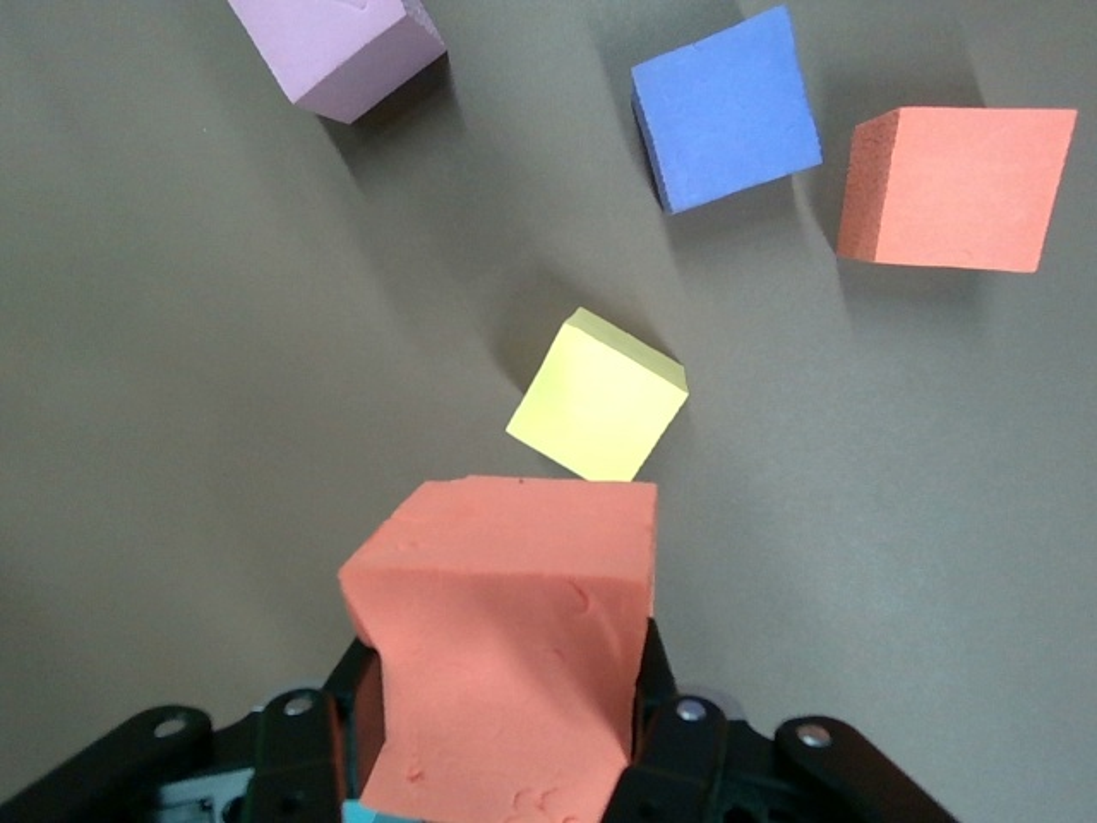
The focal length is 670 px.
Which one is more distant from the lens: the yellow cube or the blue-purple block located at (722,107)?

The yellow cube.

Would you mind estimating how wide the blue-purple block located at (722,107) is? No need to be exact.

Around 6 centimeters.

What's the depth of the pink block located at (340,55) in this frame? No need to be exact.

Around 27 centimeters.

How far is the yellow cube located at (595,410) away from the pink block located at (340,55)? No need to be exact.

Around 18 centimeters.

